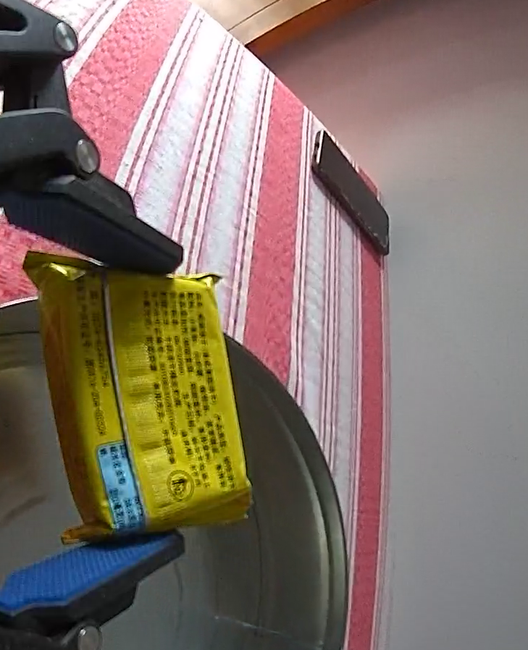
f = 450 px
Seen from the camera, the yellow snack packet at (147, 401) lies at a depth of 10 cm.
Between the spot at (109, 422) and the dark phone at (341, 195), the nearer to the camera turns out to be the spot at (109, 422).
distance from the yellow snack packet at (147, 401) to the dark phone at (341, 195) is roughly 37 cm
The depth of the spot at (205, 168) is 28 cm.
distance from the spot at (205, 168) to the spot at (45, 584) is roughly 26 cm
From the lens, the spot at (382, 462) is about 40 cm away.
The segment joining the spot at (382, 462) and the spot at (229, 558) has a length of 23 cm.
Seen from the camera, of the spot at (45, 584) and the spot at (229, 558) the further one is the spot at (229, 558).
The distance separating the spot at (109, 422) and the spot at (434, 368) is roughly 39 cm.
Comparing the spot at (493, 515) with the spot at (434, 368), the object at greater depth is the spot at (434, 368).
